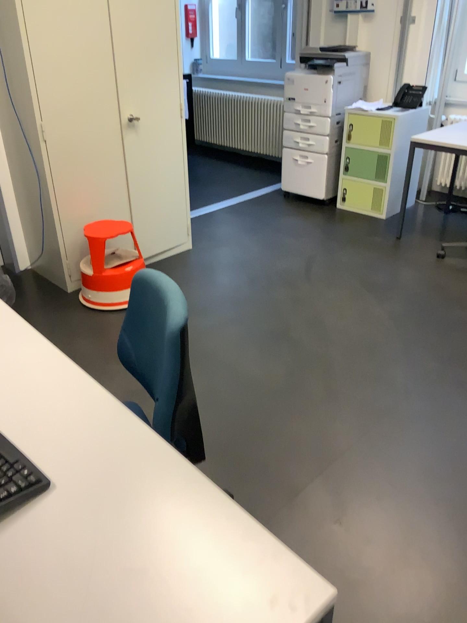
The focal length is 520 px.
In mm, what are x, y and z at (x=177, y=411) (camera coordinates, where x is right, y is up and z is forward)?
(-132, -257, 1251)

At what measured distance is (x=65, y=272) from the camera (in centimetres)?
316

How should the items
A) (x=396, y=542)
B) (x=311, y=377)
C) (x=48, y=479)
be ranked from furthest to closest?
1. (x=311, y=377)
2. (x=396, y=542)
3. (x=48, y=479)

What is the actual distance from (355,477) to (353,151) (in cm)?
308

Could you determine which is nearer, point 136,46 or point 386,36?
point 136,46

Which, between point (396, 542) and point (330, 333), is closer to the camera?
point (396, 542)

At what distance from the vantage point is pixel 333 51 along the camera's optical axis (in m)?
4.34

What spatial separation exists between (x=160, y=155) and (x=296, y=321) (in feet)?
4.69

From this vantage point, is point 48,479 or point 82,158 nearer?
point 48,479

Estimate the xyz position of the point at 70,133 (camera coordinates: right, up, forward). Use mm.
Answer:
(-898, 947, 2881)

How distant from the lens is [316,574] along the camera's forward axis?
4.96 ft

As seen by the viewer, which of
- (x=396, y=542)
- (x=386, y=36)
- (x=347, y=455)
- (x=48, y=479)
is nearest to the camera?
(x=48, y=479)

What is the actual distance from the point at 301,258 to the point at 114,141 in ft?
4.69

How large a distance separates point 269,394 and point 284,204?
103 inches

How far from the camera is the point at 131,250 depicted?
127 inches

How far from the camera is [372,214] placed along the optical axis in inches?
171

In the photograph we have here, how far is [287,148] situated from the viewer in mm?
4504

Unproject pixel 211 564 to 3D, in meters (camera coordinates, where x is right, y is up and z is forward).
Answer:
(-0.03, -0.40, 0.80)

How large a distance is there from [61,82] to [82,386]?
2.12 m

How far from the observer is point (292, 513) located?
1749 mm

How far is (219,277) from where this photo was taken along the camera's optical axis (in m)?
3.32

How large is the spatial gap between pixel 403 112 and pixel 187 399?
3.44 meters

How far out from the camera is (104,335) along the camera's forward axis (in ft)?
8.87
